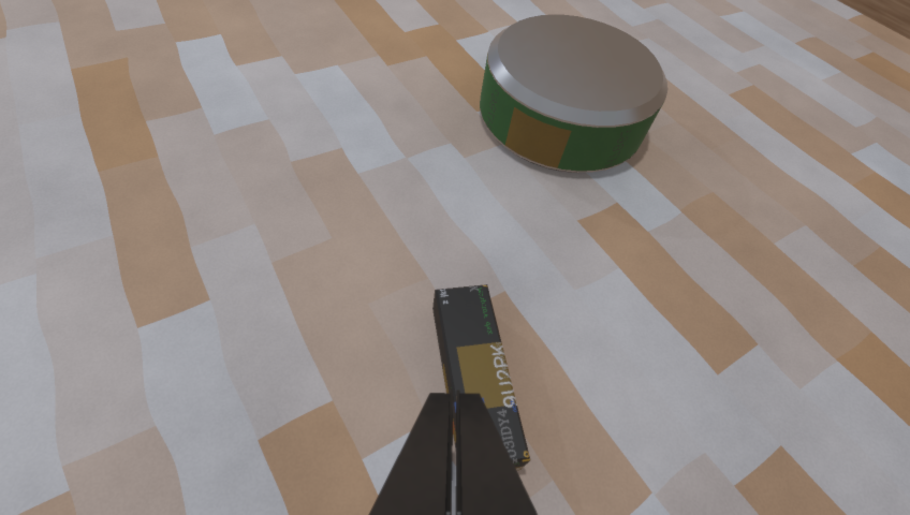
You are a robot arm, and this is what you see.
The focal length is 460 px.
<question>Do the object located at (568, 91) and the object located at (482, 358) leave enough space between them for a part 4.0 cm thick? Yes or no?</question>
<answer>Yes.</answer>
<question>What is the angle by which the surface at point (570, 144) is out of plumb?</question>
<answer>Approx. 0 deg.</answer>
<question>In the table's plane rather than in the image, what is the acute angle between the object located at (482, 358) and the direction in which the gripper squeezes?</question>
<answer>Approx. 80 deg.</answer>
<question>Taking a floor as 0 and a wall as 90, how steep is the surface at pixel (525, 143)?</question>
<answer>Approx. 90 deg.</answer>
